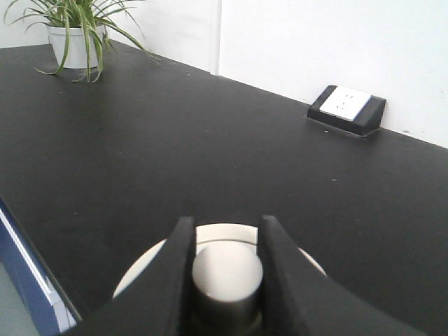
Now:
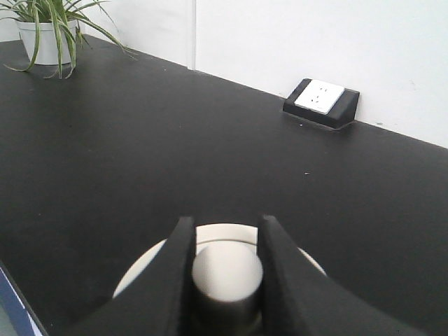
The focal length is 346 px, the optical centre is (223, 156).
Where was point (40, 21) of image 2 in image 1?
[70, 26]
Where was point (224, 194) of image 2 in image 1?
[250, 198]
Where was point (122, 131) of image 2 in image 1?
[148, 133]
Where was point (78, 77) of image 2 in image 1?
[104, 81]
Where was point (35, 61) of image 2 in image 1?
[64, 65]
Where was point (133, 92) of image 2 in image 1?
[158, 96]
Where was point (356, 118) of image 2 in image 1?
[382, 125]
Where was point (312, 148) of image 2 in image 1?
[337, 155]
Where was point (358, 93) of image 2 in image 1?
[384, 100]
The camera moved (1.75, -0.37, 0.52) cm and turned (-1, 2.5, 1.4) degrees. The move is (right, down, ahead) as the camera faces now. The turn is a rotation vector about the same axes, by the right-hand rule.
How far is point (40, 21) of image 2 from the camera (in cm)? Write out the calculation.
In image 1: (70, 26)
Lens distortion: small
Corrected for the turn = (70, 26) rotated by (1, -2.5, -1.4) degrees = (47, 20)
Parallax in x = 47 - 40 = 7 px, too small to triangulate
Depth by eye ≈ 106.7 cm
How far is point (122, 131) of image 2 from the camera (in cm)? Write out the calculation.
In image 1: (148, 133)
Lens distortion: small
Corrected for the turn = (148, 133) rotated by (1, -2.5, -1.4) degrees = (131, 129)
Parallax in x = 131 - 122 = 9 px, too small to triangulate
Depth by eye ≈ 72.5 cm
